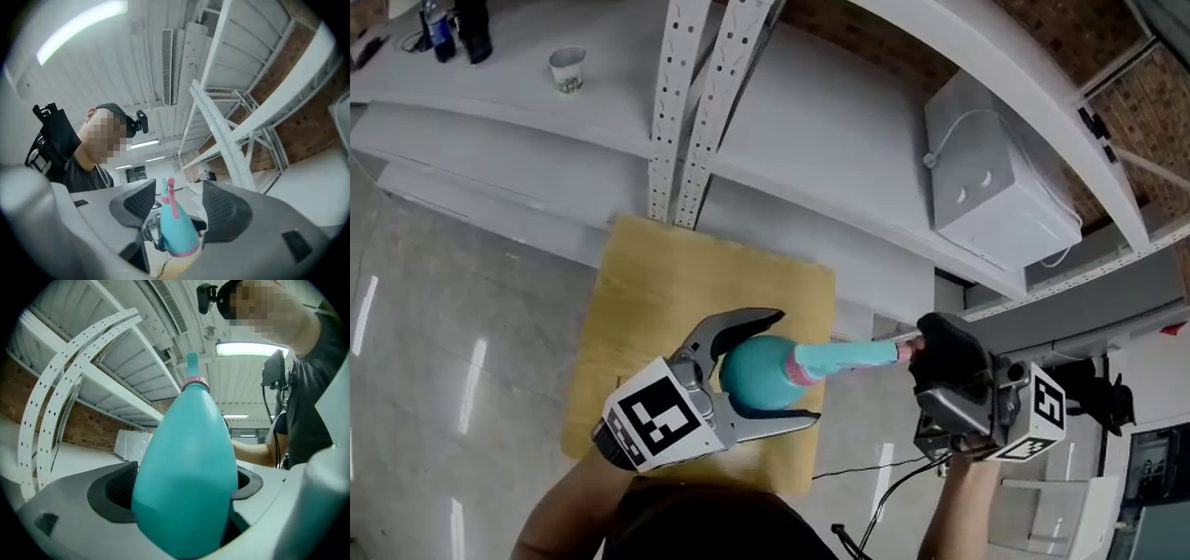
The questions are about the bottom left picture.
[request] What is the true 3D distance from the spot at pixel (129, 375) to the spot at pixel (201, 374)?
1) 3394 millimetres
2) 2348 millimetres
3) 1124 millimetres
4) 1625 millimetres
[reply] 4
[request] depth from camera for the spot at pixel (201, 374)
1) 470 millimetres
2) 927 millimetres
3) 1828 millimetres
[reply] 3
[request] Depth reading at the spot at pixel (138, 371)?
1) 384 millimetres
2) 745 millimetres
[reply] 2
